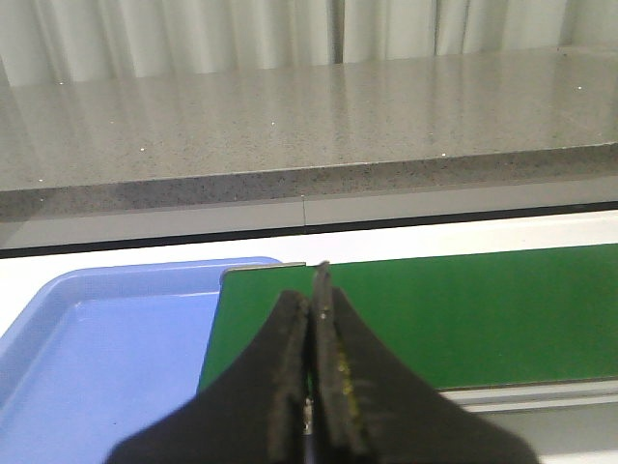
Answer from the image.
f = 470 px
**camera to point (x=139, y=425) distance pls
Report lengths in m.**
0.376 metres.

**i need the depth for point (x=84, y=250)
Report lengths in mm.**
620 millimetres.

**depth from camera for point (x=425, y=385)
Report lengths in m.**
0.071 metres.

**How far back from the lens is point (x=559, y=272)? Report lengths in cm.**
40.1 centimetres.

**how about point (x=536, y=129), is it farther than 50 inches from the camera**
No.

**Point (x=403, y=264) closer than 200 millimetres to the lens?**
No.

